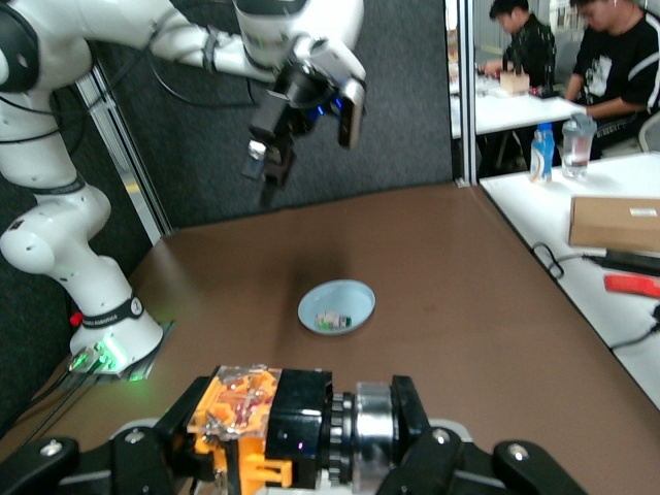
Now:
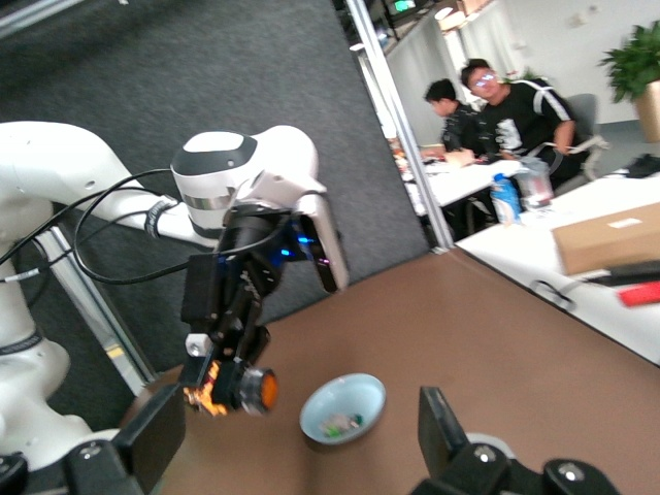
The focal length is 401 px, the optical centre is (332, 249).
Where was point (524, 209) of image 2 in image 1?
[558, 164]
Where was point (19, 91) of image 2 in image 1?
out of view
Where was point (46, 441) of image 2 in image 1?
[86, 276]
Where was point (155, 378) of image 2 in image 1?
[171, 233]
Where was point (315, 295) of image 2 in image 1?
[332, 194]
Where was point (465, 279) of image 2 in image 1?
[476, 221]
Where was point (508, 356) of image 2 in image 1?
[489, 303]
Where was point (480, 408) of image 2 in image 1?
[450, 340]
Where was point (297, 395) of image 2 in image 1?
[298, 284]
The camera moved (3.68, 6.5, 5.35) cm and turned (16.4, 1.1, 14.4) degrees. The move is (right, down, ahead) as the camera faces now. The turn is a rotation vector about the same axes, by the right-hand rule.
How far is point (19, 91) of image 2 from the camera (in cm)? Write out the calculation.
In image 1: out of view, so can't triangulate
Depth by eye ≈ 124.0 cm
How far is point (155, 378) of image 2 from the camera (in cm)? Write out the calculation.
In image 1: (171, 233)
Lens distortion: small
Corrected for the turn = (171, 233) rotated by (-16.4, -1.1, -14.4) degrees = (171, 394)
Disparity in x = 171 − 155 = 16 px
Pixels from centre = 171 − 332 = -161 px
Depth = (focal length × move right − pixels from centre × move ahead) ÷ disparity = (401 × 3.68 − (-161) × 5.35) ÷ 16 = (1475.68 − (-861.35)) ÷ 16 = 2337.03 ÷ 16 = 146.1 cm
